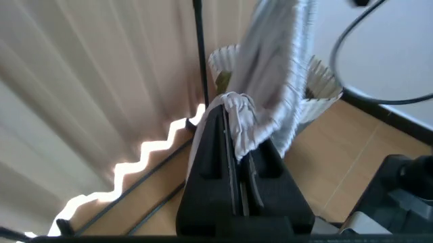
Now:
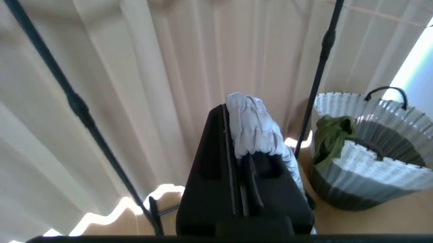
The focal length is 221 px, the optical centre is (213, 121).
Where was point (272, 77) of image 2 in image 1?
[156, 43]
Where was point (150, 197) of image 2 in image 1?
[60, 220]
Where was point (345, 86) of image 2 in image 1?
[238, 38]
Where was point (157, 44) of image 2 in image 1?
out of view
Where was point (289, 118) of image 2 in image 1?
[193, 84]
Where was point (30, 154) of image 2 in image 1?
out of view
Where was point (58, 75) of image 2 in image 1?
out of view
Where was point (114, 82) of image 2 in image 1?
out of view
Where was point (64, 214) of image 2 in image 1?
out of view
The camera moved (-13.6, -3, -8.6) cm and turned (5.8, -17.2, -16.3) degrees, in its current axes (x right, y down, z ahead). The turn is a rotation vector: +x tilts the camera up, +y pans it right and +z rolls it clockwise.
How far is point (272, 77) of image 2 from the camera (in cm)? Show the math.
Same point in image 1: (156, 43)
Lens distortion: small
Without the rotation = (156, 43) rotated by (-5.8, 17.2, 16.3) degrees = (243, 65)
Shift in x = 243 - 272 = -29 px
Pixels from centre = 243 - 213 = 30 px
Depth = (focal length * move right - pixels from centre * move ahead) / shift = (221 * (-13.6) - 30 * (-8.6)) / (-29) = (-3005.6 - (-258)) / (-29) = -2747.6 / (-29) = 94.7 cm
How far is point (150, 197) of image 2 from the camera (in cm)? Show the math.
Same point in image 1: (60, 220)
Lens distortion: small
Without the rotation = (60, 220) rotated by (-5.8, 17.2, 16.3) degrees = (118, 196)
Shift in x = 118 - 150 = -32 px
Pixels from centre = 118 - 213 = -95 px
Depth = (focal length * move right - pixels from centre * move ahead) / shift = (221 * (-13.6) - (-95) * (-8.6)) / (-32) = (-3005.6 - 817) / (-32) = -3822.6 / (-32) = 119.5 cm
